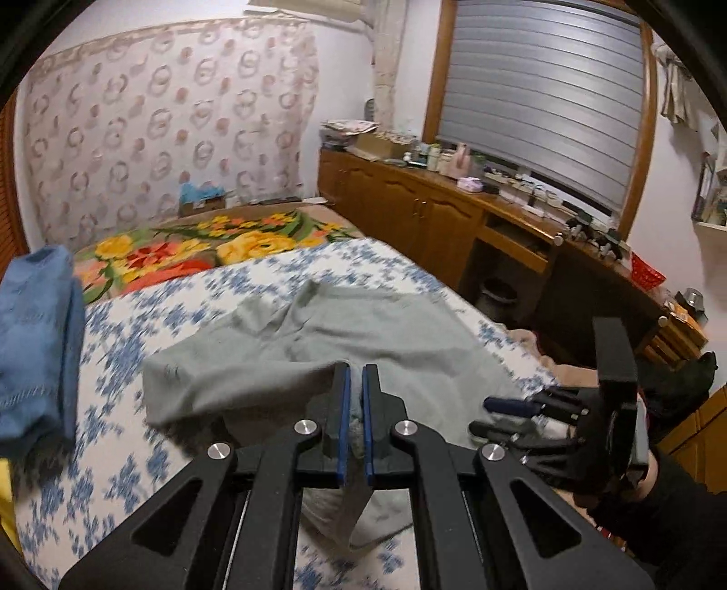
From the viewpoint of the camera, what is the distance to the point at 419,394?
266mm

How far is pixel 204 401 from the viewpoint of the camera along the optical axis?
0.166m

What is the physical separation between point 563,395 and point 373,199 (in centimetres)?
169.9

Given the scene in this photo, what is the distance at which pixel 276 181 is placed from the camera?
1.938 metres

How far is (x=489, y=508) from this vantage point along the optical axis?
49 mm

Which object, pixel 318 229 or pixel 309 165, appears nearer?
pixel 318 229

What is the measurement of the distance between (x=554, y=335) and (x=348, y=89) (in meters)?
2.279

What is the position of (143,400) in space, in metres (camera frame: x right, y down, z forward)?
(-0.206, 0.091, 0.202)

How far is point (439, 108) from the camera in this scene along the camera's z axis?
1.540 metres

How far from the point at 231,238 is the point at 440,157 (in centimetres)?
132.3

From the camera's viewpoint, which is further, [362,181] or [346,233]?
[362,181]

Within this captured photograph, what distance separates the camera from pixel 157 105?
3.613 feet

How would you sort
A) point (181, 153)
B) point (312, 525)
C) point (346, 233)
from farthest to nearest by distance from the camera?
point (181, 153) > point (346, 233) > point (312, 525)

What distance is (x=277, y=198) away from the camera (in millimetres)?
2009

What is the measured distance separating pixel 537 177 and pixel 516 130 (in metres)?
0.303

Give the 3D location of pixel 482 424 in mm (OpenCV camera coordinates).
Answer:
(118, 110, 229)

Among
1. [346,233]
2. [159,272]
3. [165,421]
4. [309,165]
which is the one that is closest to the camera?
[165,421]

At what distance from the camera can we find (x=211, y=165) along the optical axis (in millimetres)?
1583

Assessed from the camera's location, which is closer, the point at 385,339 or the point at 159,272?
the point at 385,339

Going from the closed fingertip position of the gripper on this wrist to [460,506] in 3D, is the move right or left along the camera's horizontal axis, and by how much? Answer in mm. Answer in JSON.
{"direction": "right", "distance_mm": 23}

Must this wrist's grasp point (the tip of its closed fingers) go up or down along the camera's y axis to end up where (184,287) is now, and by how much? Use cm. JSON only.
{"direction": "up", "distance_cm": 6.1}

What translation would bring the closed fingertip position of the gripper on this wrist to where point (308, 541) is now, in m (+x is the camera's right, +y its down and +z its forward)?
(-0.034, 0.132, 0.015)

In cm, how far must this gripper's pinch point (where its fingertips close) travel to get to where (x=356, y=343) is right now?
18.0

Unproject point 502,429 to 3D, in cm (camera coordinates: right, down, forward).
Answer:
(13.4, 11.3, 21.7)

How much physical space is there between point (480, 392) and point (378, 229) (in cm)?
157.7

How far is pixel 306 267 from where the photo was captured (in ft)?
1.385

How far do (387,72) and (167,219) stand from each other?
6.409 feet
